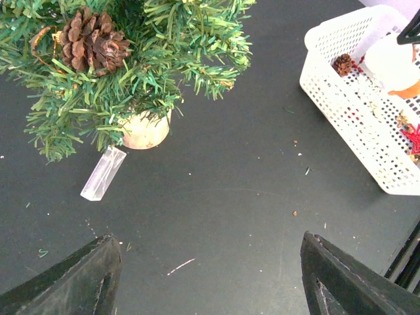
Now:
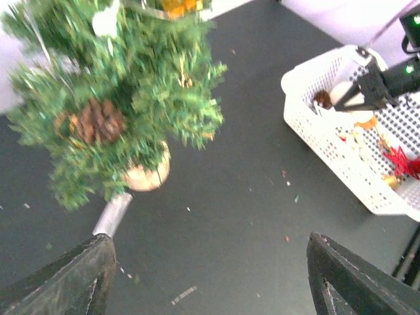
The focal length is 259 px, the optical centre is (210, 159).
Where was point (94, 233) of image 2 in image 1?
[81, 192]
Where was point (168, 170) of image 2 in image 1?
[169, 129]
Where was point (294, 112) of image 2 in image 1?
[314, 76]
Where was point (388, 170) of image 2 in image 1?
[405, 148]
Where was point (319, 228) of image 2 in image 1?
[328, 204]
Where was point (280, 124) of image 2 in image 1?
[295, 89]
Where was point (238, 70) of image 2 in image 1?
[252, 24]
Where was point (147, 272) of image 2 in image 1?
[141, 239]
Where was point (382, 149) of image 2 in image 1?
[401, 126]
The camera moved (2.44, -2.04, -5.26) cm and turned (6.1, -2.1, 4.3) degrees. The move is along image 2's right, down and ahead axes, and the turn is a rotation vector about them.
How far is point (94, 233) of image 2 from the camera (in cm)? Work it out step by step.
Same point in image 1: (81, 192)
Lens distortion: small
With the camera's turn undone = (81, 192) rotated by (-6.1, 2.1, -4.3) degrees = (94, 229)
Shift in y = 229 − 233 = -4 px, too small to triangulate
Estimated depth ≈ 41.1 cm
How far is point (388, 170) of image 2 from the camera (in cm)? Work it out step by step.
Same point in image 1: (405, 148)
Lens distortion: small
With the camera's turn undone = (405, 148) rotated by (-6.1, 2.1, -4.3) degrees = (420, 160)
Shift in x = 420 − 388 = 32 px
Pixels from centre = 420 − 210 = 210 px
Depth = (focal length × move right − pixels from centre × move ahead) / shift = (259 × 2.44 − 210 × (-5.26)) / 32 = (631.96 − (-1104.6)) / 32 = 1736.56 / 32 = 54.3 cm
